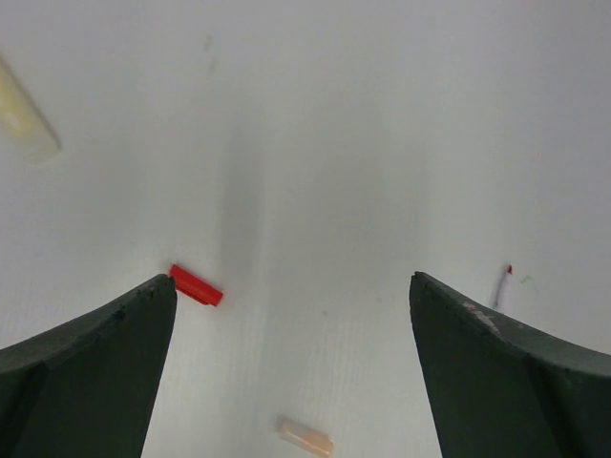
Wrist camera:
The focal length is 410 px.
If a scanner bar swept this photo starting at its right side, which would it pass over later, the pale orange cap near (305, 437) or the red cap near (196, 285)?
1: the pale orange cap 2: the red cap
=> 2
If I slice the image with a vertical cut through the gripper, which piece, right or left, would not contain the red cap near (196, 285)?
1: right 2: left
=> 1
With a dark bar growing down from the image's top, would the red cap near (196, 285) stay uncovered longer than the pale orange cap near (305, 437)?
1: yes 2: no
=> 2
